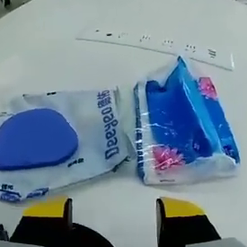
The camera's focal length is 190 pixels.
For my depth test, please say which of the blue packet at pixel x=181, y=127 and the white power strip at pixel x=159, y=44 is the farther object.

The white power strip is the more distant one.

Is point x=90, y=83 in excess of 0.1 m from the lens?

yes

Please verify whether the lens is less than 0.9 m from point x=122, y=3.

yes

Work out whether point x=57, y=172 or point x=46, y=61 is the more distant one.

It would be point x=46, y=61.

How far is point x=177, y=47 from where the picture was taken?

0.303 m.

